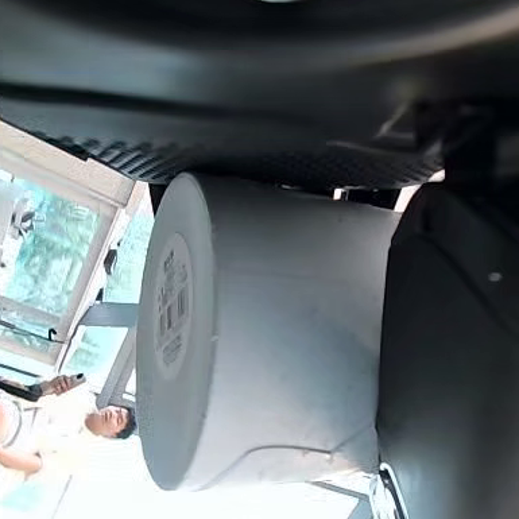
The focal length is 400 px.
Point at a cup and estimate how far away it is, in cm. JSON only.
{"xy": [262, 343], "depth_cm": 6.4}
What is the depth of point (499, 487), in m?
0.05
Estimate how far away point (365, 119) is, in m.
0.05
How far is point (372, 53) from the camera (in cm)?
4.1
